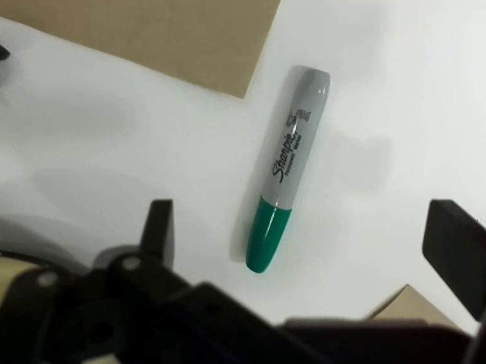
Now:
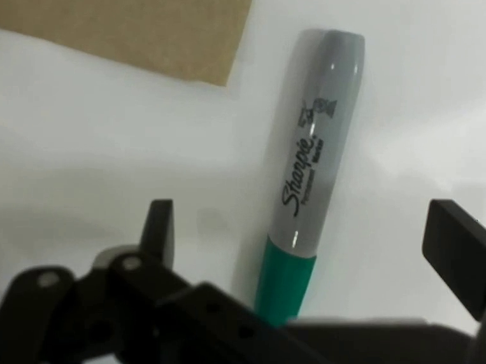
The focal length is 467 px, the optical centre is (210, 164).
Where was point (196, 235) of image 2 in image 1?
[213, 193]
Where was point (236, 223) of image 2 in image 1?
[241, 186]
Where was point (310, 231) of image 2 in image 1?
[289, 193]
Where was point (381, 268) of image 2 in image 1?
[332, 221]
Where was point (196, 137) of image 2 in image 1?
[220, 129]
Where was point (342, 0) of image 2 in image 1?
[317, 50]
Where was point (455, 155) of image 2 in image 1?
[381, 150]
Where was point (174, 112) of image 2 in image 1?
[208, 112]
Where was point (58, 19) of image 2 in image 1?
[141, 48]
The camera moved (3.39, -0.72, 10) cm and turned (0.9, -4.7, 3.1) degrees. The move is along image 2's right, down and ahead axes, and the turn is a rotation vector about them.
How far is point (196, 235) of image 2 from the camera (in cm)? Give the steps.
Same point in image 1: (213, 193)
Lens distortion: small
With the camera's turn undone = (213, 193) rotated by (-0.9, 4.7, -3.1) degrees = (253, 199)
Parallax in x = 253 - 196 = 57 px
Pixels from centre = 253 - 210 = 43 px
Depth = (focal length × move right - pixels from centre × move ahead) / parallax = (467 × 3.39 - 43 × 10) / 57 = (1583.13 - 430) / 57 = 1153.13 / 57 = 20.2 cm
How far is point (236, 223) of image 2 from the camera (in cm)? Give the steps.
Same point in image 1: (241, 186)
Lens distortion: small
With the camera's turn undone = (241, 186) rotated by (-0.9, 4.7, -3.1) degrees = (281, 191)
Parallax in x = 281 - 236 = 45 px
Pixels from centre = 281 - 210 = 71 px
Depth = (focal length × move right - pixels from centre × move ahead) / parallax = (467 × 3.39 - 71 × 10) / 45 = (1583.13 - 710) / 45 = 873.13 / 45 = 19.4 cm
